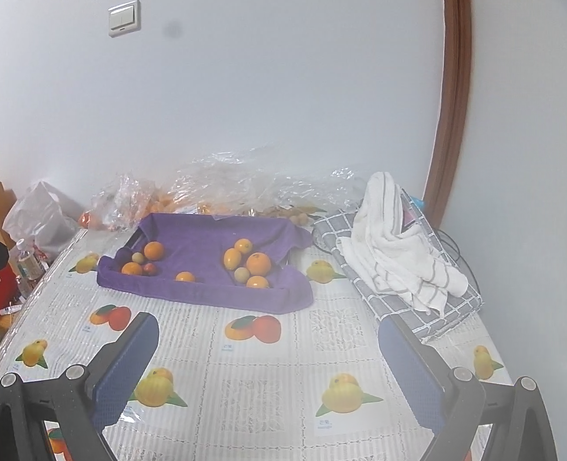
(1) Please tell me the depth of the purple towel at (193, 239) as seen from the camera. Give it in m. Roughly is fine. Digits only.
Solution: 0.55
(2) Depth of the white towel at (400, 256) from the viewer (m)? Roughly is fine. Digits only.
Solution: 0.41
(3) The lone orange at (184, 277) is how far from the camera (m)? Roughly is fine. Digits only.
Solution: 0.43
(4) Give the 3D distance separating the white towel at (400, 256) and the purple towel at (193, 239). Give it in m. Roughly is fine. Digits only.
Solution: 0.41
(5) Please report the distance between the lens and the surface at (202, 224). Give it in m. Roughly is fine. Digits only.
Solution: 0.57
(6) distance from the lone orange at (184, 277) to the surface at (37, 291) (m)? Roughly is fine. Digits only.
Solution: 0.36
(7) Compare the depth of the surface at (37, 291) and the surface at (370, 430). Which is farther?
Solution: surface at (37, 291)
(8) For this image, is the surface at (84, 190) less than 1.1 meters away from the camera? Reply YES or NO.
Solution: YES.
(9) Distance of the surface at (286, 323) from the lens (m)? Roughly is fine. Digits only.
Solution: 0.39
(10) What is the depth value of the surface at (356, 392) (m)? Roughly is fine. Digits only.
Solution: 0.30
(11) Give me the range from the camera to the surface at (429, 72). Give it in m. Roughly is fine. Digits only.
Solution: 0.52
